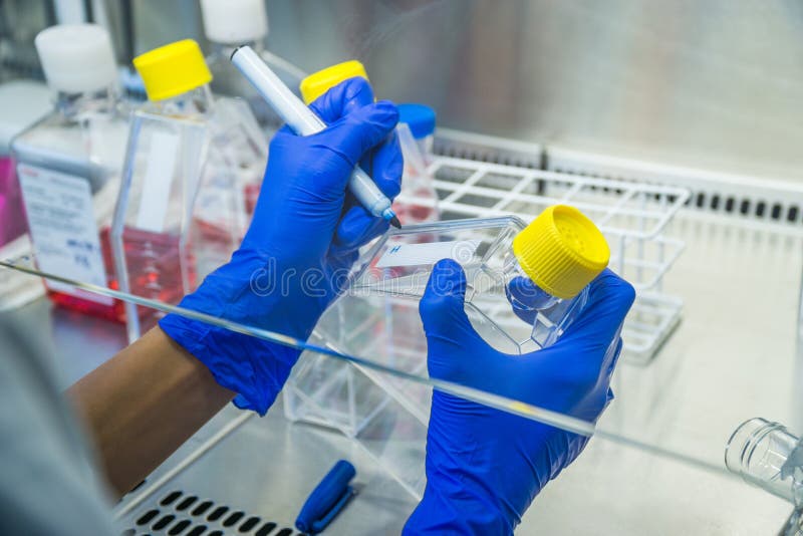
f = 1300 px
**So how far away from us is the yellow screw cap at pixel x=561, y=251 in this picture? Give it in inches.**
21.8 inches

**Camera distance of the white label on flask at pixel x=63, y=229? Give it in inches.**
32.4 inches

**Depth order question: does the surface at x=112, y=410 come after the white bottle cap at pixel x=76, y=57 going away from the camera? Write 1 for yes and 0 for no.**
0

**Please tell me the depth of the blue nitrile glove at pixel x=295, y=244 as seen from the camera. Give it in inches.**
26.5 inches

**How far is it from the white bottle cap at pixel x=76, y=57 over to the blue nitrile glove at pixel x=295, y=244? Give it in inches.**
8.8 inches

**Is the surface at x=92, y=163 nearer the camera than the surface at x=349, y=405, or is it the reverse?**
the surface at x=349, y=405

**distance the white label on flask at pixel x=63, y=229 and the surface at x=349, y=405
Give it in inches.**
9.4 inches

